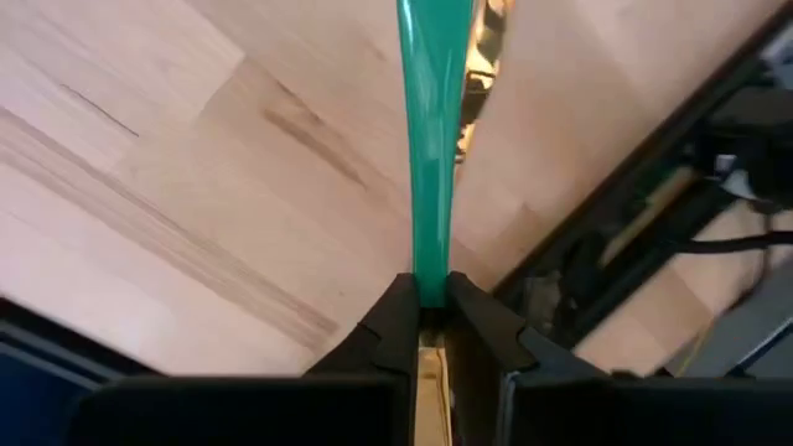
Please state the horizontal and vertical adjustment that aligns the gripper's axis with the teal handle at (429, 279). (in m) left: 0.002, then up: 0.010
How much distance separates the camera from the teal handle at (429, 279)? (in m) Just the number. 0.095
